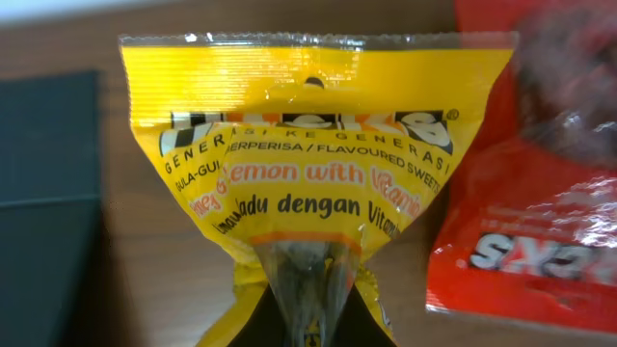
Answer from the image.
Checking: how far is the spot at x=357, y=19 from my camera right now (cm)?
Around 17.5 centimeters

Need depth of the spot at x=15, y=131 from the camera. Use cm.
Around 18.5 centimeters

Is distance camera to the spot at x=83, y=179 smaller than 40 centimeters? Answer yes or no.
Yes

